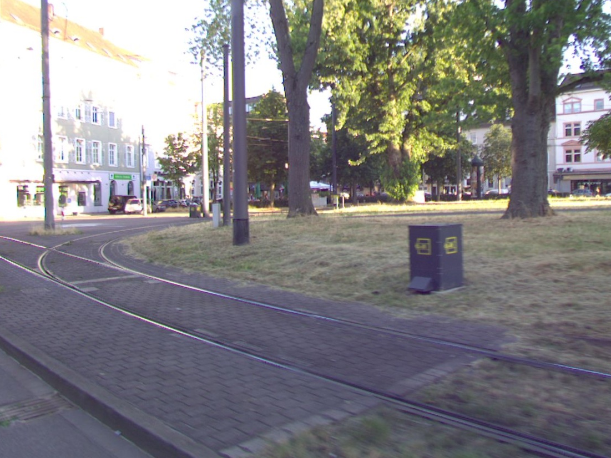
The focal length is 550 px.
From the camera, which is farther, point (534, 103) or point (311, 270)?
point (534, 103)

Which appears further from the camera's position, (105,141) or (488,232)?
(105,141)

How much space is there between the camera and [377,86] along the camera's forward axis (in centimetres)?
3896

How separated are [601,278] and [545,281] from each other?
2.18 ft

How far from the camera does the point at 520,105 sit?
44.0 feet

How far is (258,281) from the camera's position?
9.48 m

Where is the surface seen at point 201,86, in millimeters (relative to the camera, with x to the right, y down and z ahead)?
(-7088, -9584, 38322)

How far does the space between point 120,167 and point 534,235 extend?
205ft

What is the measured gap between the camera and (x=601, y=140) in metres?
38.6

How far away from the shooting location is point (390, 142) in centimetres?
3916

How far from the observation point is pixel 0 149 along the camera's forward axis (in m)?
50.9

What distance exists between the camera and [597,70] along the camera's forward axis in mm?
13180

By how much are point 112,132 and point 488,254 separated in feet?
207

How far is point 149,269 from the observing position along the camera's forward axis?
482 inches

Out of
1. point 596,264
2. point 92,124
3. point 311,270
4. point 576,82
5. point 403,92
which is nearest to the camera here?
point 596,264

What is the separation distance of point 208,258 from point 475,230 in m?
6.16

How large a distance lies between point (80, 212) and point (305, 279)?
186 ft

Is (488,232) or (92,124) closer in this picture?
(488,232)

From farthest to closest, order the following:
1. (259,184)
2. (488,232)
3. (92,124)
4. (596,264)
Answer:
(92,124), (259,184), (488,232), (596,264)

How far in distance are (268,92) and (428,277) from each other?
160 ft

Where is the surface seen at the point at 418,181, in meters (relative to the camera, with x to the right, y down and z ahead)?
(8.53, -3.44, 40.77)

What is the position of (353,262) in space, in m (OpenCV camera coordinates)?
(0.84, 0.56, 9.49)

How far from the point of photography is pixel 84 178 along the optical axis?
6106 cm
